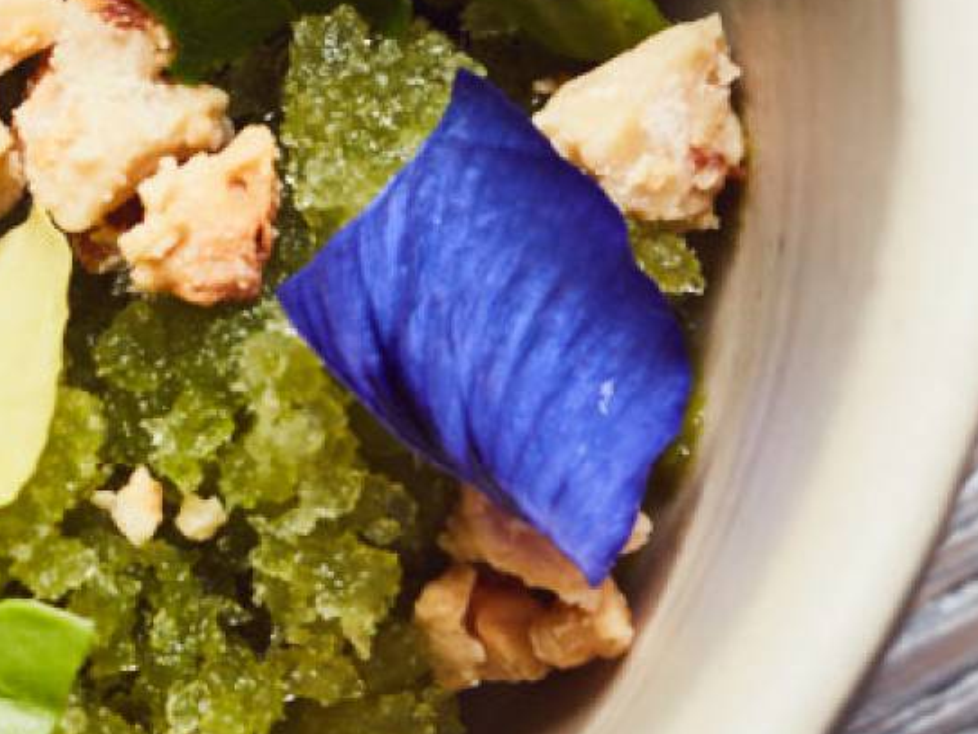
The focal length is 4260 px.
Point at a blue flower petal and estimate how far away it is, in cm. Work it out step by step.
Pixel: (502, 327)
Edges: (405, 165), (628, 532)
Size in the image = √((628 − 405)² + (532 − 165)²) = 429 px
Actual size ≈ 1.9 cm
Distance = focal length × actual size ÷ size in the image = 4260 × 1.9 ÷ 429 = 18.9 cm
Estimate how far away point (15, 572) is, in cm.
18.6
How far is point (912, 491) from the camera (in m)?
0.17
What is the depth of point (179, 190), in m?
0.19
